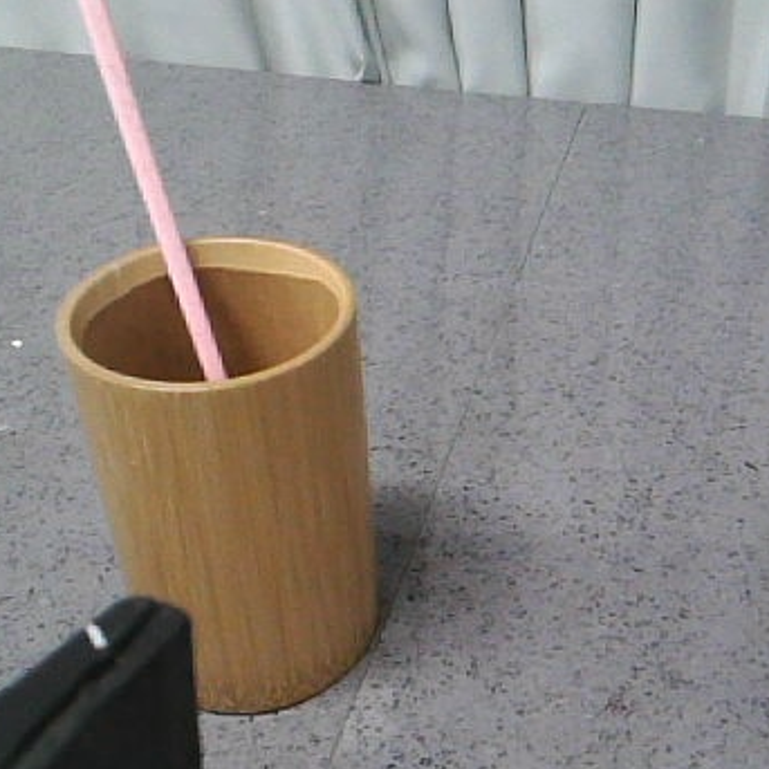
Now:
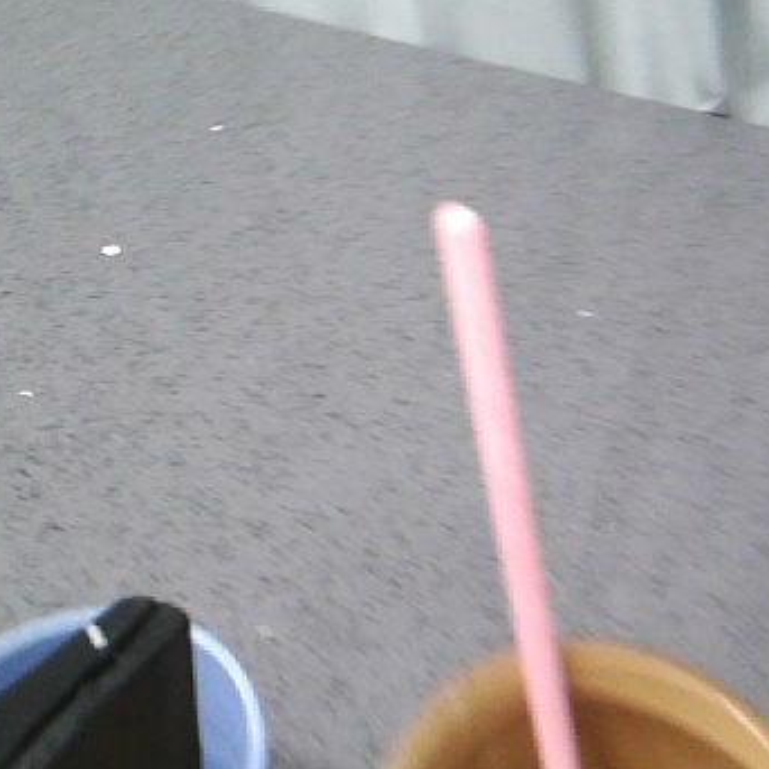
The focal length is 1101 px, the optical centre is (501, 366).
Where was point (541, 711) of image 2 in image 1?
[178, 279]
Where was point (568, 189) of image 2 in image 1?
[247, 139]
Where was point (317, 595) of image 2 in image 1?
[50, 405]
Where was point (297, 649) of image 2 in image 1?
[35, 438]
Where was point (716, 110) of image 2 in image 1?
[366, 78]
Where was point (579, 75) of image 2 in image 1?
[253, 64]
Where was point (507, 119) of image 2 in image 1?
[193, 99]
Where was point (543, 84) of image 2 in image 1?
[223, 74]
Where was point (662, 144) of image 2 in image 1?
[324, 104]
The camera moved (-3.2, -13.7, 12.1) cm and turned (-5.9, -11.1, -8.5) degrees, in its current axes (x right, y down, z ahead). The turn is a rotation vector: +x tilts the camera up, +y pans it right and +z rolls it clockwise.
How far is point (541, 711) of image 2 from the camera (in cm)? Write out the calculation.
In image 1: (178, 279)
Lens distortion: small
Without the rotation = (178, 279) rotated by (5.9, 11.1, 8.5) degrees = (420, 138)
Disparity in y = 138 − 711 = -573 px
Pixels from centre = 138 − 366 = -228 px
Depth = (focal length × move down − pixels from centre × move ahead) ÷ disparity = (1101 × (-13.7) − (-228) × 12.1) ÷ (-573) = (-15083.7 − (-2758.8)) ÷ (-573) = -12324.9 ÷ (-573) = 21.5 cm
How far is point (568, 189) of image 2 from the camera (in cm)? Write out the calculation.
In image 1: (247, 139)
Lens distortion: small
Without the rotation = (247, 139) rotated by (5.9, 11.1, 8.5) degrees = (505, 5)
Disparity in y = 5 − 189 = -184 px
Pixels from centre = 5 − 366 = -361 px
Depth = (focal length × move down − pixels from centre × move ahead) ÷ disparity = (1101 × (-13.7) − (-361) × 12.1) ÷ (-184) = (-15083.7 − (-4368.1)) ÷ (-184) = -10715.6 ÷ (-184) = 58.2 cm
